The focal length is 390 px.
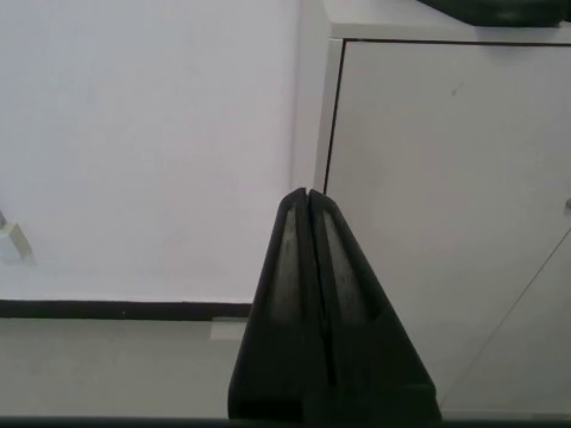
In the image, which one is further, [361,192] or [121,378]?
[121,378]

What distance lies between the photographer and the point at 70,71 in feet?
1.924

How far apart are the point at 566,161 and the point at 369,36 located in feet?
0.748

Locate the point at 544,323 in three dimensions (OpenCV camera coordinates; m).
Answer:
(0.357, 0.152, 0.535)

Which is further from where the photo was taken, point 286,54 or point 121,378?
point 121,378

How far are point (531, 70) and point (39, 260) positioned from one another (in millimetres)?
937

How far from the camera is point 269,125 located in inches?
25.62

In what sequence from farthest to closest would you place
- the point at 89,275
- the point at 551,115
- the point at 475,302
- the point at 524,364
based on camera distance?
the point at 89,275 → the point at 524,364 → the point at 475,302 → the point at 551,115

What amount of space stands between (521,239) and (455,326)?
16.7cm

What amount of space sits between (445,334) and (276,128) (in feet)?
1.346

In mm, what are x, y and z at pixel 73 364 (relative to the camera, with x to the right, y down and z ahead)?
(-507, 359, 891)

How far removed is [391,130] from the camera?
0.324 meters

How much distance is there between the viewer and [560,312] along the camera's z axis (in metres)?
0.517

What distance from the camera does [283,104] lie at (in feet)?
2.058

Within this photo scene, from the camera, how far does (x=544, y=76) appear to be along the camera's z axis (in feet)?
0.992

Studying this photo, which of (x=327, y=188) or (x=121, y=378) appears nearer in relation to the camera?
(x=327, y=188)

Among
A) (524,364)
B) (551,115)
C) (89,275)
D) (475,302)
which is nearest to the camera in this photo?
(551,115)

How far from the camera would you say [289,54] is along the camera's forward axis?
0.579m

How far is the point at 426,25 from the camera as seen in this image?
0.272 m

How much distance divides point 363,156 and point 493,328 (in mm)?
363

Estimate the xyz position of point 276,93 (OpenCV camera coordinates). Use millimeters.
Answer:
(-16, -192, 616)

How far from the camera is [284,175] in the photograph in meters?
0.712

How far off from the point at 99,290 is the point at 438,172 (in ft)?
2.738
